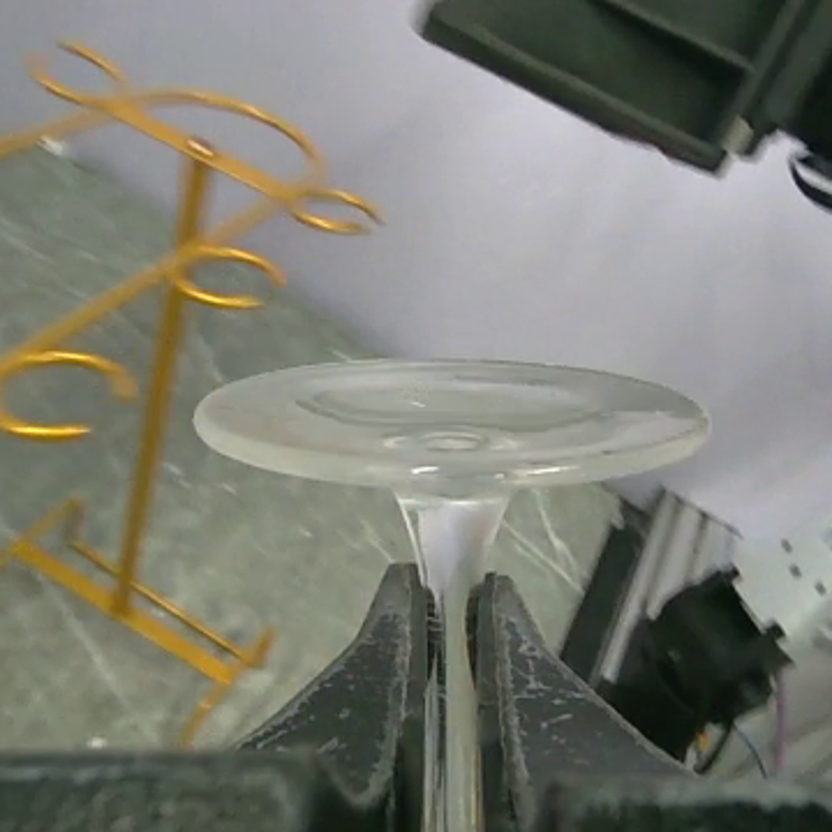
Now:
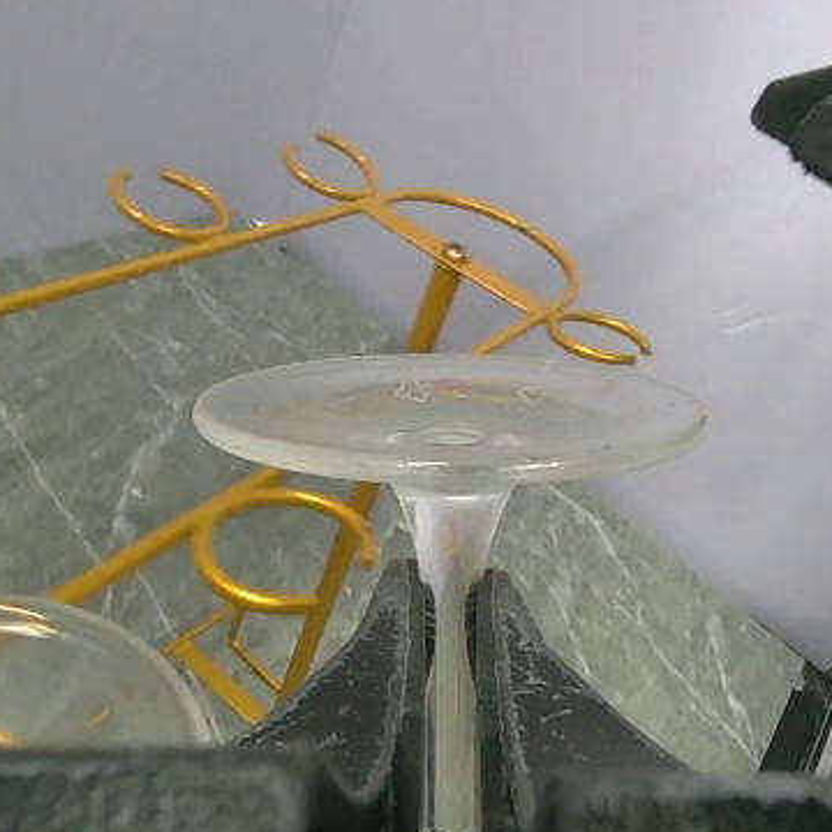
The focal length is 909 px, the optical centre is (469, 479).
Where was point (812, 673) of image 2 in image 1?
[628, 511]
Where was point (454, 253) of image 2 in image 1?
[202, 148]
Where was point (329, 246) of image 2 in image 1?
[128, 159]
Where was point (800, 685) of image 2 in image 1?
[619, 523]
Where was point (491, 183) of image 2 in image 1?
[278, 82]
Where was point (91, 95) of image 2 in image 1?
out of view
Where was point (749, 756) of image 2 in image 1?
[573, 586]
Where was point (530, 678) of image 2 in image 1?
on the gripper
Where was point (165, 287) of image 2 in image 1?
out of view
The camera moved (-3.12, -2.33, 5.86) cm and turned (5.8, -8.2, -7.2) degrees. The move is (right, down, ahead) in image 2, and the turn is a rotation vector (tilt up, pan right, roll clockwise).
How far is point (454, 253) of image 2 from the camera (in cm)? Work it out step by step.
Match in image 1: (202, 148)
Lens distortion: small
With the camera's turn undone = (202, 148) rotated by (-5.8, 8.2, 7.2) degrees = (379, 235)
Shift in x = 379 − 454 = -75 px
Pixels from centre = 379 − 469 = -90 px
Depth = (focal length × move right − pixels from centre × move ahead) / shift = (909 × (-3.12) − (-90) × 5.86) / (-75) = (-2836.08 − (-527.4)) / (-75) = -2308.68 / (-75) = 30.8 cm
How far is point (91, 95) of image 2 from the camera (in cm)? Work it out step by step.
Match in image 1: out of view, so can't triangulate
Depth by eye ≈ 68.7 cm
